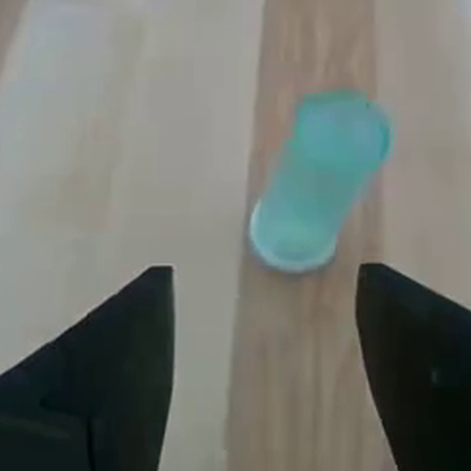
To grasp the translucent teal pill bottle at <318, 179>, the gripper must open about 2.2 centimetres.
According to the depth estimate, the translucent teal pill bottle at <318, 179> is 14.9 centimetres from the camera.
